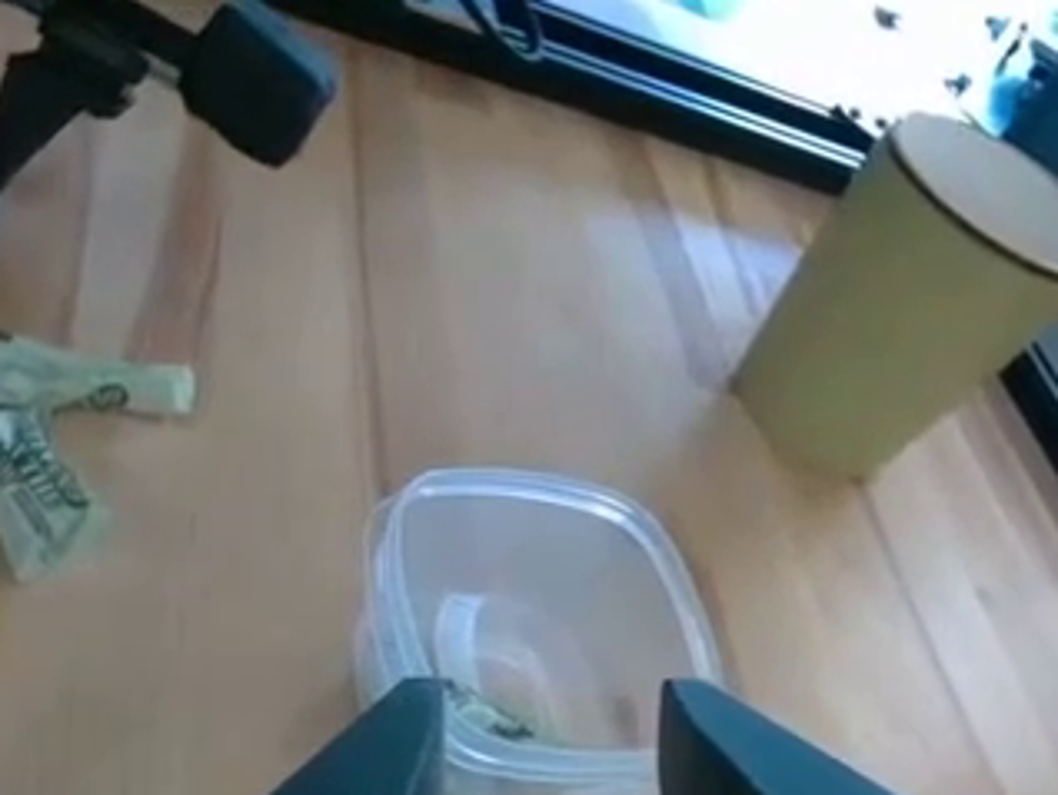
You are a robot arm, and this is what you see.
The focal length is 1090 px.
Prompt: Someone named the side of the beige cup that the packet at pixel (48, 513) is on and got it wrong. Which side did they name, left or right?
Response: right

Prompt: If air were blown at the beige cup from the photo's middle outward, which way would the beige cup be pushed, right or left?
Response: right

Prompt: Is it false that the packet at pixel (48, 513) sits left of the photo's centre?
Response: no

